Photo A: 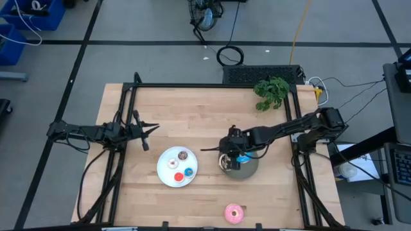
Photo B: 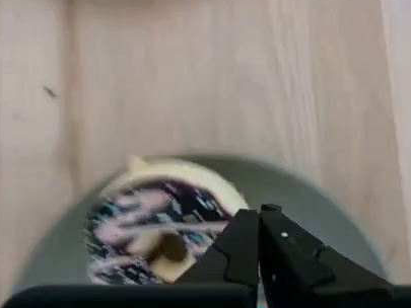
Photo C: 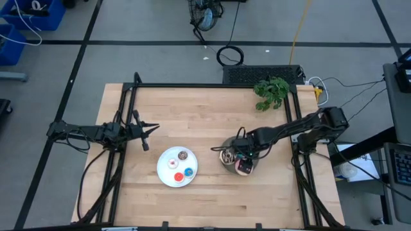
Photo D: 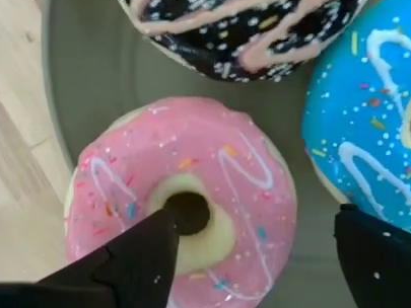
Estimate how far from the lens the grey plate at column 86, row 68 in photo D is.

~14.0 centimetres

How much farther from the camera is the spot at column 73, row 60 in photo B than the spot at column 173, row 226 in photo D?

10.1 centimetres

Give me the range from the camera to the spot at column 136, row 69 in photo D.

~13.7 centimetres

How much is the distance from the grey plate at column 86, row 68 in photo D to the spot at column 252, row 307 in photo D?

~11.7 centimetres

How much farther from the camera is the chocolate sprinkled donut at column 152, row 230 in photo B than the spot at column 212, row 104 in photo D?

3.2 centimetres

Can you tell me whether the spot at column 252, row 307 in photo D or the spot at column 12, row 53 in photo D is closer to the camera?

The spot at column 252, row 307 in photo D

